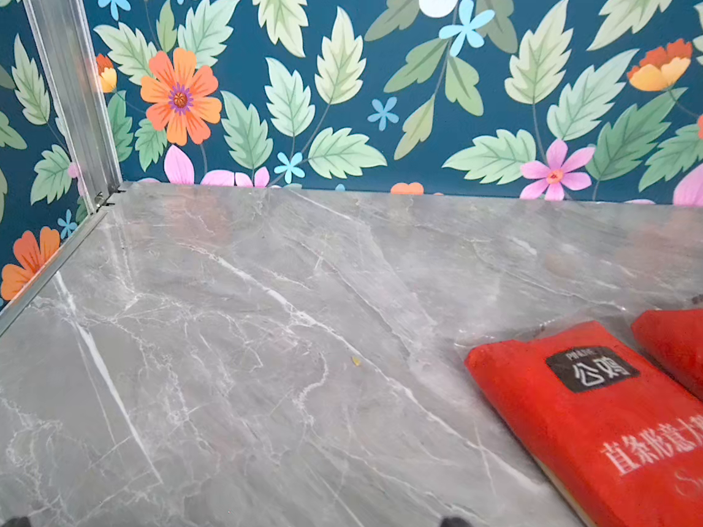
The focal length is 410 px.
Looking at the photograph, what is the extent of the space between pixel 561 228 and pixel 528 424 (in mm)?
225

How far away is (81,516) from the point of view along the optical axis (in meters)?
0.15

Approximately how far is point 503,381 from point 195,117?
0.37 metres

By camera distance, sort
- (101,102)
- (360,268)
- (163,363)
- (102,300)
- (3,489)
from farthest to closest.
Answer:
(101,102)
(360,268)
(102,300)
(163,363)
(3,489)

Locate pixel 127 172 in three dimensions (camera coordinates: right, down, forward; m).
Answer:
(-0.271, -0.106, 0.458)

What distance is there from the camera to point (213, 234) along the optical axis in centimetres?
35.3

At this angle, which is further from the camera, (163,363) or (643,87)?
(643,87)

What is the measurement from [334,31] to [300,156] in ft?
0.36

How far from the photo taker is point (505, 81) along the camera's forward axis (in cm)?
43.2

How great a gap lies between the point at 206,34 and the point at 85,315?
282mm

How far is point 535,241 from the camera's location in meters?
0.38

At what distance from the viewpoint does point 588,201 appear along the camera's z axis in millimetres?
445

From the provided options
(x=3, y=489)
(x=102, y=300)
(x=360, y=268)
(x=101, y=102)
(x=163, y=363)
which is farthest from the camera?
(x=101, y=102)

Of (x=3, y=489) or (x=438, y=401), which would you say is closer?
(x=3, y=489)

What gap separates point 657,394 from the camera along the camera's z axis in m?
0.23

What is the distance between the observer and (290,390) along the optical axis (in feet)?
0.76

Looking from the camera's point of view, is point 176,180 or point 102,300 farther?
point 176,180

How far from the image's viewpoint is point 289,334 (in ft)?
0.87

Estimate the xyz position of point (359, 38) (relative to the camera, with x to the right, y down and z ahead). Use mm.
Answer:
(1, -188, 406)

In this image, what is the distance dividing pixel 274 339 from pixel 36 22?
1.219ft

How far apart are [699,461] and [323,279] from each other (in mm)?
206

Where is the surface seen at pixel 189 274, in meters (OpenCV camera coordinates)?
(-0.127, 0.008, 0.303)

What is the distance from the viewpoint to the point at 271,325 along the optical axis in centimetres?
27.0
